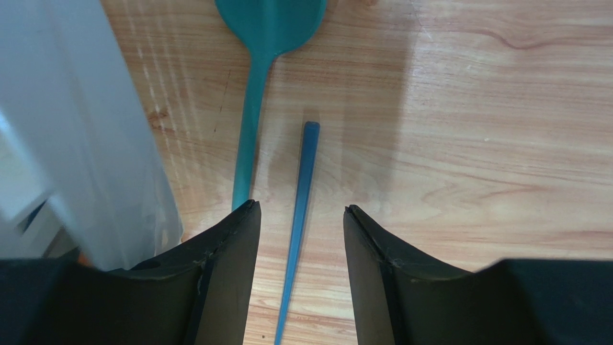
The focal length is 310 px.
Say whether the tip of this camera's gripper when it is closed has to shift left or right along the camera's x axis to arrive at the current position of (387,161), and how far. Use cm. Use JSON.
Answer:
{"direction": "right", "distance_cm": 4.1}

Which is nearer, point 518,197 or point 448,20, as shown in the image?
point 448,20

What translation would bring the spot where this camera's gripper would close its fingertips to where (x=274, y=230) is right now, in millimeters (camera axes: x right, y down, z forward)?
(-16, 17, 29)

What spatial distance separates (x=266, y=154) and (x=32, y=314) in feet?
0.411

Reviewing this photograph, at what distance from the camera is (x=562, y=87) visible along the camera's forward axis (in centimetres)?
12.0

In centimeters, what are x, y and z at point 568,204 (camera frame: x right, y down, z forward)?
(12.7, 1.6, 14.6)

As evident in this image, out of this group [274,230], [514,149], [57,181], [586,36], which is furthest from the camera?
[274,230]

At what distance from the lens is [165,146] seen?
6.26 inches

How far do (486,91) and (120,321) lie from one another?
0.461ft

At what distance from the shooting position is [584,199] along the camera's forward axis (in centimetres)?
14.3

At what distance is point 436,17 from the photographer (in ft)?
0.374

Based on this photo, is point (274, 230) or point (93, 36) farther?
point (274, 230)

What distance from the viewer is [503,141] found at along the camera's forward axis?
0.442ft

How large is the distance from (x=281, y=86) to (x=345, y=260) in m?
0.109

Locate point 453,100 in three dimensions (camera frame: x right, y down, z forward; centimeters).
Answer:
(6.3, -3.0, 12.9)

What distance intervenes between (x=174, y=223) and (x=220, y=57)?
0.235ft

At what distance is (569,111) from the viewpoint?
125mm

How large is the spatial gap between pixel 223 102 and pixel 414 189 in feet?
0.332

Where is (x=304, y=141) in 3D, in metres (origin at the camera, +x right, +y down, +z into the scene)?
(0.001, -0.014, 0.146)

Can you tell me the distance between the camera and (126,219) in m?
0.085

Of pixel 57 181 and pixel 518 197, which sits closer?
pixel 57 181

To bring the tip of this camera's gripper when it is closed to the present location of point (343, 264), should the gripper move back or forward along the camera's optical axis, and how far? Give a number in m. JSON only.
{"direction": "forward", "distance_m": 0.036}

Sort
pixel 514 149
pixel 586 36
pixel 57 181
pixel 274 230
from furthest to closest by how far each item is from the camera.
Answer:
pixel 274 230
pixel 514 149
pixel 586 36
pixel 57 181

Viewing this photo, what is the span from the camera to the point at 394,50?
122 millimetres

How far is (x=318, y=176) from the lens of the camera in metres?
0.156

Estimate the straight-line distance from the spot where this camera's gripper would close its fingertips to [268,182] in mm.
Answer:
24

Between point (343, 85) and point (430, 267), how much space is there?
0.278 feet
